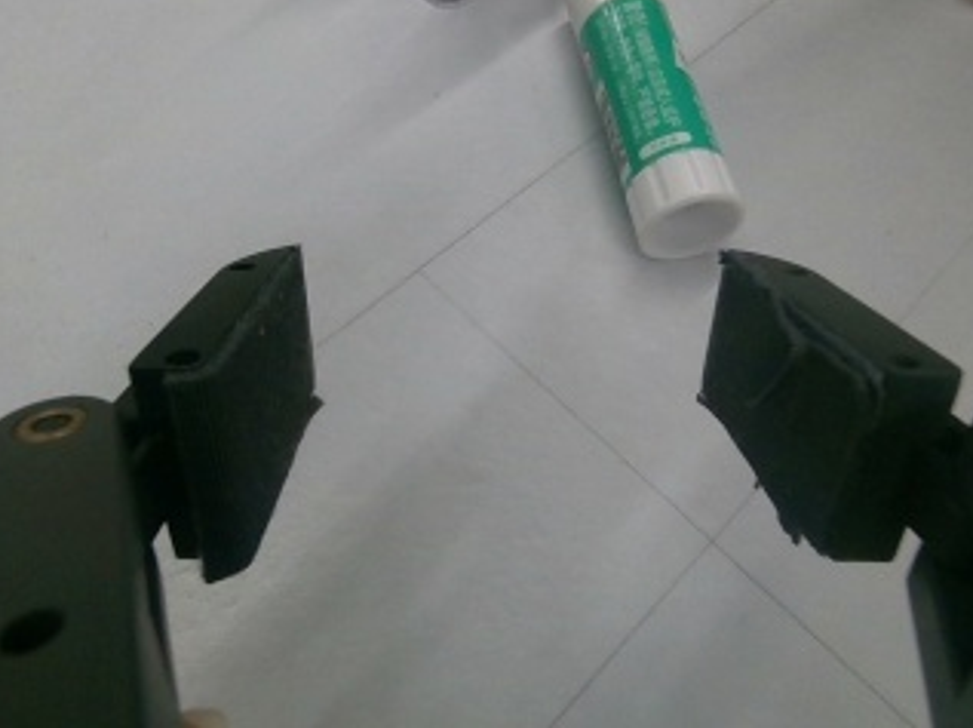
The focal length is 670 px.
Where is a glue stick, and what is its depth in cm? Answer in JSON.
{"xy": [679, 195], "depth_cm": 15.1}
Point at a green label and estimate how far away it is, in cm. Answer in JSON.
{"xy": [655, 115], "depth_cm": 16.2}
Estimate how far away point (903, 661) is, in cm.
12.9
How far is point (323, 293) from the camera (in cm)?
16.6
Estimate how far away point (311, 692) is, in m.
0.13
